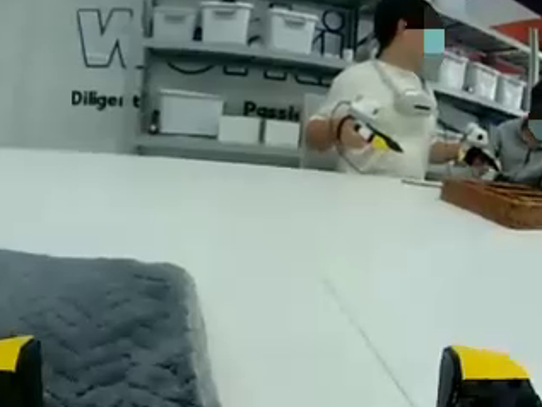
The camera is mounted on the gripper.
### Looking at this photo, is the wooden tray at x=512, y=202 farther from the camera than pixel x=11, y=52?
nope

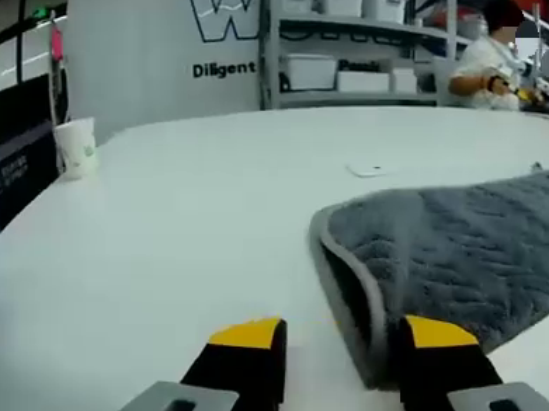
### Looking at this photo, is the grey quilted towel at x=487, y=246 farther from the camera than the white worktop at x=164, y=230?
nope

